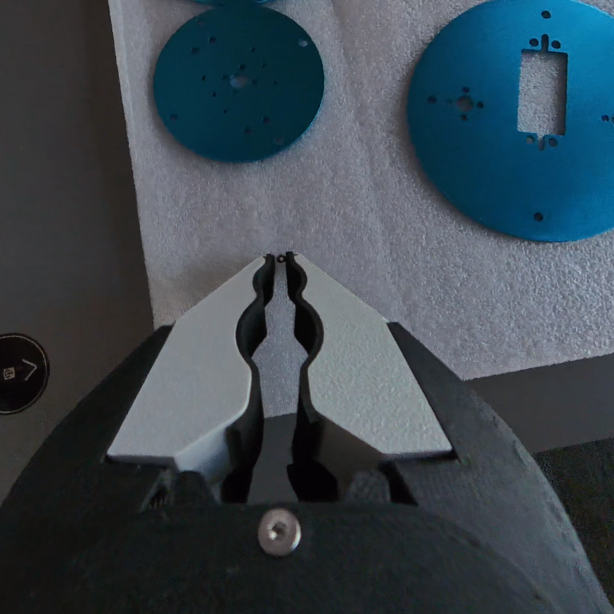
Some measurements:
<question>Find how much deeper the slotted disc at (541, 118) is than the surface at (215, 387) in this image. I need it in centimeters.</question>
<answer>8.7</answer>
<question>Give the depth of the drilled disc at (238, 82) relative to the camera. I need it in centimeters.</question>
<answer>15.7</answer>
<question>What's the depth of the surface at (117, 194) in this frame, in centimeters?</question>
<answer>15.5</answer>
<question>What distance is the white foam mat at (319, 213) from the camera at, in centimeters?</question>
<answer>15.7</answer>
<question>What is the depth value of the surface at (134, 52), in centimeters?</question>
<answer>15.7</answer>
<question>what is distance between the slotted disc at (541, 118) and the white foam mat at (319, 213)
I need it in centimeters.</question>
<answer>11.2</answer>
<question>Quick one: depth of the surface at (242, 498), in centimeters?</question>
<answer>14.9</answer>
<question>What distance is there between the drilled disc at (238, 82) and the surface at (134, 52), in centimeters?</question>
<answer>5.4</answer>
